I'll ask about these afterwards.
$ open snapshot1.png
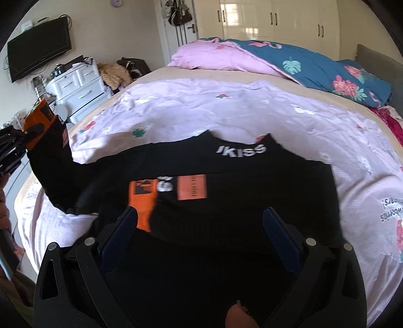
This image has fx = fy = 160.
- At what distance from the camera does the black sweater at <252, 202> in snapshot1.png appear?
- 20.6 centimetres
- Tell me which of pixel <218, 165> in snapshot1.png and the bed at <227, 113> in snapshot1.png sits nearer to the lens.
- pixel <218, 165> in snapshot1.png
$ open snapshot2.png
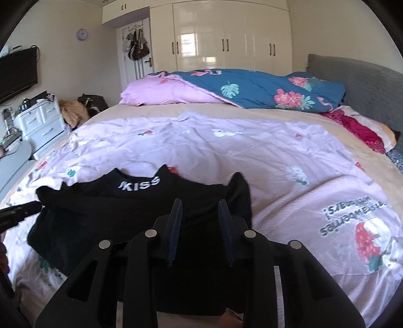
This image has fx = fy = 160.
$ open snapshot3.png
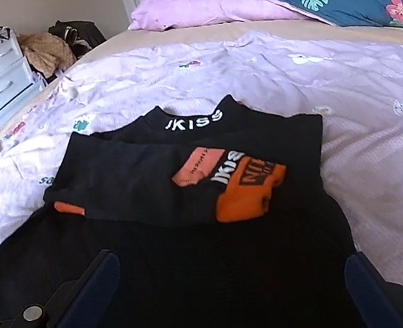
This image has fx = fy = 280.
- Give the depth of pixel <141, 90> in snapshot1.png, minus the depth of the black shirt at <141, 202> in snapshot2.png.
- 32.0 centimetres
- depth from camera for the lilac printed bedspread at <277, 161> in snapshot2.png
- 35.3 centimetres
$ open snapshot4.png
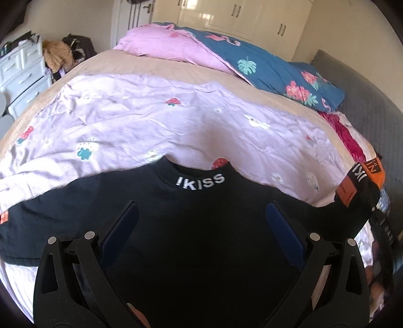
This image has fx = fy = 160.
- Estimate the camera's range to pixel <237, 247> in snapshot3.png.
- 23.8 centimetres
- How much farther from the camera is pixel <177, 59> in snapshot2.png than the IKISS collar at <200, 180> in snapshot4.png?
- 179.3 centimetres
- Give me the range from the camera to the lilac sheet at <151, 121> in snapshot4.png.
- 37.4 centimetres
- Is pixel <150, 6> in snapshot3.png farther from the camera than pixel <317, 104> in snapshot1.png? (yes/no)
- yes
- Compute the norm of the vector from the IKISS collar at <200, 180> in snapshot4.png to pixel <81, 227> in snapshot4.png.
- 23.3 centimetres
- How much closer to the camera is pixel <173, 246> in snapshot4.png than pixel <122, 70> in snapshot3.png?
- 52.6 centimetres
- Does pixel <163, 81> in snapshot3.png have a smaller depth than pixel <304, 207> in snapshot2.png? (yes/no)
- no
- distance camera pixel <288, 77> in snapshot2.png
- 83.5 centimetres
